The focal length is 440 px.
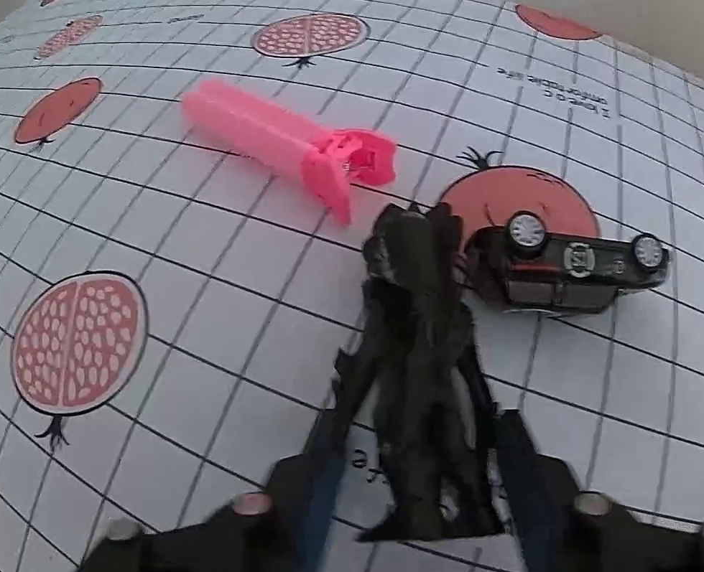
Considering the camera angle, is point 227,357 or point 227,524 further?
point 227,357

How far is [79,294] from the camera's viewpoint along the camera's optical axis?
5.00 inches

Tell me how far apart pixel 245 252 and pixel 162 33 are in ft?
0.580

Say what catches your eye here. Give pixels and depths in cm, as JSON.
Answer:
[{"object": "tabletop", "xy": [130, 462], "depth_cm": 10.2}, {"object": "pink toy", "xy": [289, 146], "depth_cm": 13.1}, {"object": "overturned toy car", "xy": [575, 268], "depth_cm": 10.6}]

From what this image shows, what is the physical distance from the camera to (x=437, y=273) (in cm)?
11.1

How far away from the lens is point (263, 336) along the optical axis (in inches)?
4.67

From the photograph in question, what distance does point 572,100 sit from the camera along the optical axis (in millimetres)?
169

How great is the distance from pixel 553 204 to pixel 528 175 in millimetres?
15

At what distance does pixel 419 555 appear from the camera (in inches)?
3.48

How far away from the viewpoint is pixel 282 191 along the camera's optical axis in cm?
14.3

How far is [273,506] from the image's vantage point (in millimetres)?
75

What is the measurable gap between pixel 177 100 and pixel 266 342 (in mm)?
126

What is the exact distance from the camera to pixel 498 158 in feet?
0.489

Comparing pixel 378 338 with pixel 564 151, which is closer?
pixel 378 338

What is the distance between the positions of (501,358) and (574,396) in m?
0.023

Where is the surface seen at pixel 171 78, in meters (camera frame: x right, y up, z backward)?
(-0.090, 0.099, -0.183)

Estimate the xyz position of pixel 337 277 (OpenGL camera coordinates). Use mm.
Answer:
(-4, 2, -126)
